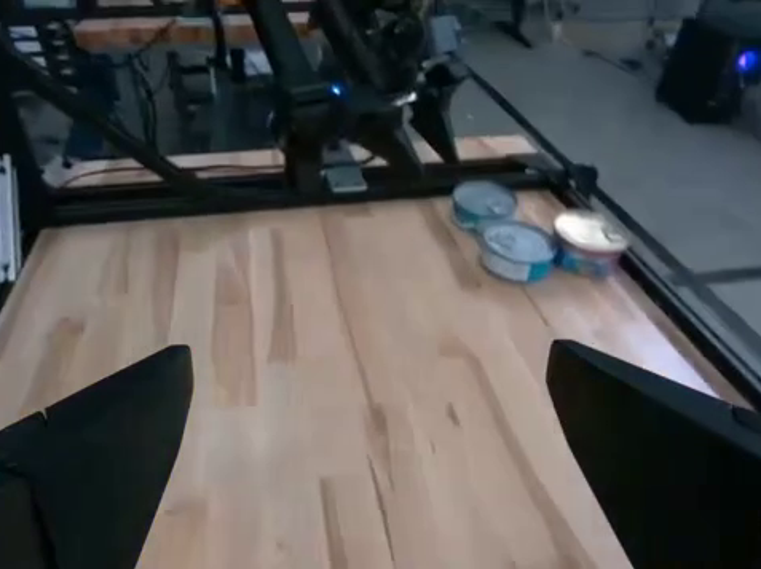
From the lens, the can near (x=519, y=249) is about 610 mm away.
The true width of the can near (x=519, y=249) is 82 mm.
